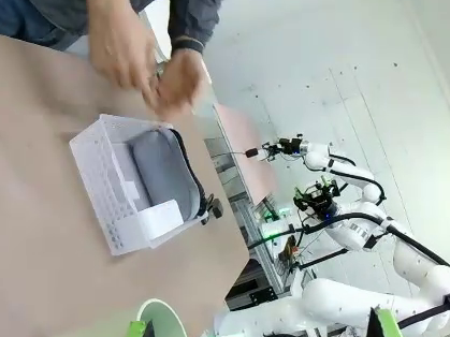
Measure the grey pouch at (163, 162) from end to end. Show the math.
Actual size ≈ 18.6 cm
Edges: (150, 131), (187, 220)
Size in the image = √((187 - 150)² + (220 - 131)²) = 96 px
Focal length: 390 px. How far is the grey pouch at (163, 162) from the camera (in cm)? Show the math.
Distance from the camera = focal length · actual size / size in the image = 390 · 18.6 / 96 = 75.6 cm
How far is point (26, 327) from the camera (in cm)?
36.8
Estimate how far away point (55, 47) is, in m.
0.718
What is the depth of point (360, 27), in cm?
294.7
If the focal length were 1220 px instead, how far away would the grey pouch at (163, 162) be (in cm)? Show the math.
Distance from the camera = focal length · actual size / size in the image = 1220 · 18.6 / 96 = 236.4 cm
